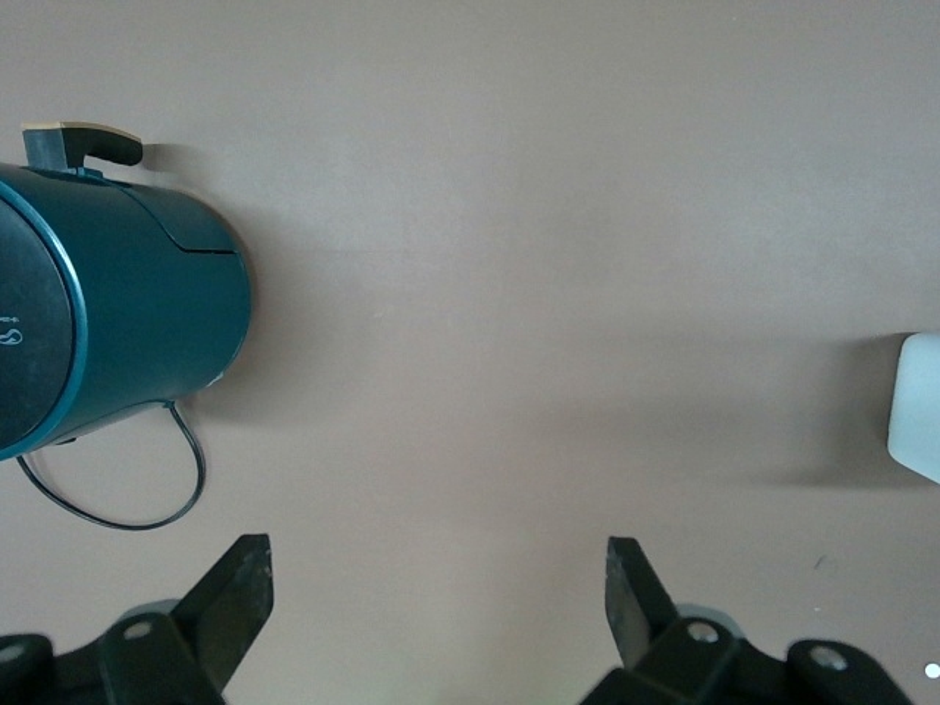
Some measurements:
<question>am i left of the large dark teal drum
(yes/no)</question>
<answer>No.</answer>
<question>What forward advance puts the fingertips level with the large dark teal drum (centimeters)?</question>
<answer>Around 26.3 cm.</answer>
